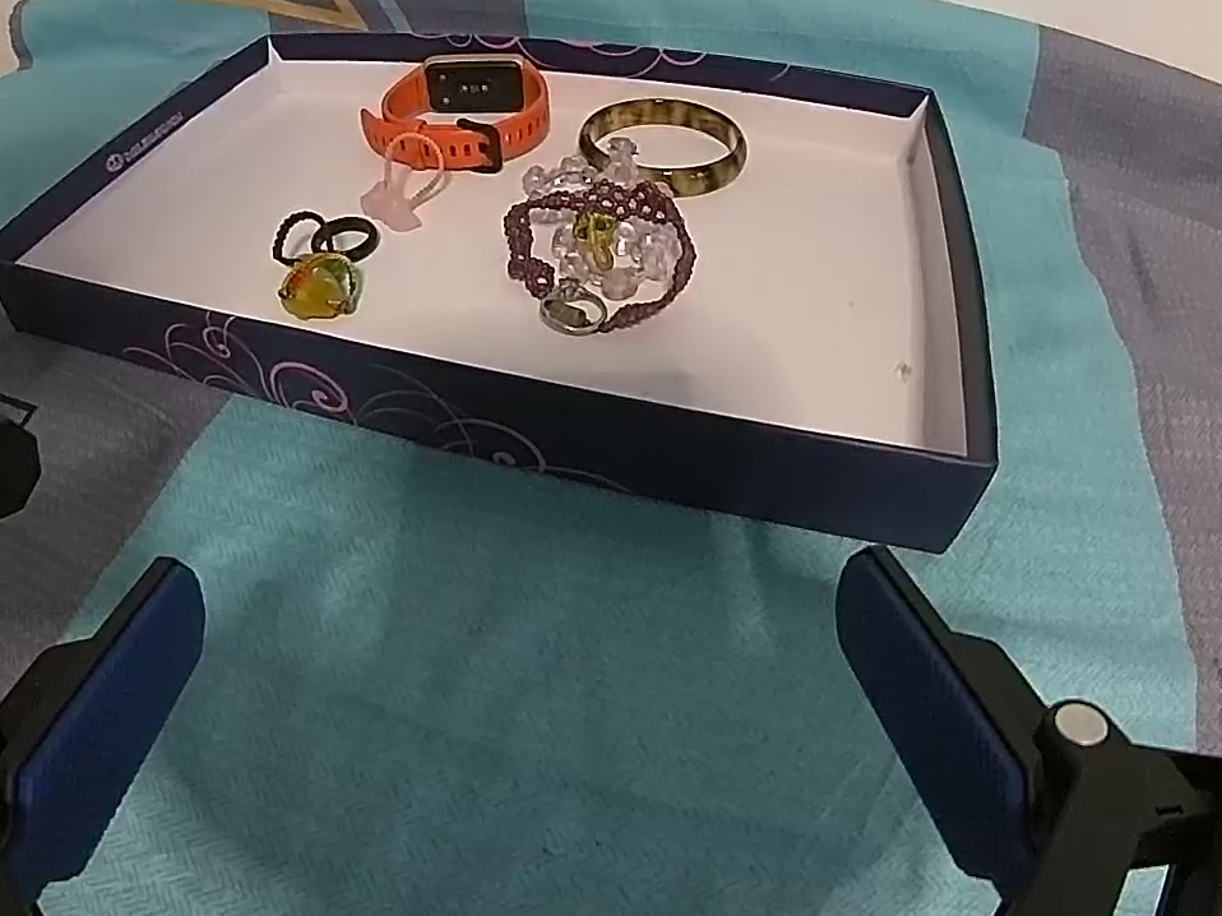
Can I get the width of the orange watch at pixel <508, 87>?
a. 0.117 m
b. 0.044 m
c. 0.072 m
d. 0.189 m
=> c
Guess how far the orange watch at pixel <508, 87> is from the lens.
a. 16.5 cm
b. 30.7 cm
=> b
